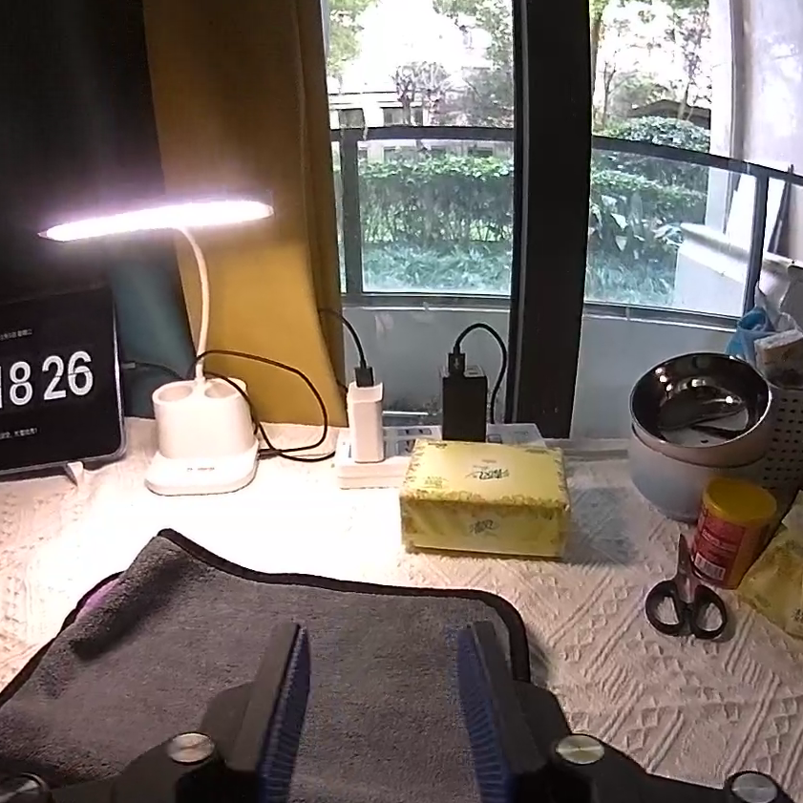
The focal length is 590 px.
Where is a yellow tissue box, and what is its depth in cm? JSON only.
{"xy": [484, 496], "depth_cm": 40.7}
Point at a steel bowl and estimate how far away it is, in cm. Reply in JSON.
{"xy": [702, 409], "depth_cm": 43.4}
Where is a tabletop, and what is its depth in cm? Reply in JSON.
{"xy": [726, 719], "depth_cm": 27.7}
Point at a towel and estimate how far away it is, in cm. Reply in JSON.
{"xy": [383, 703], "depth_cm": 30.4}
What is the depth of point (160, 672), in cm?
32.1
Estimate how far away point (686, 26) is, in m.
1.803
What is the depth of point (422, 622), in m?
0.362
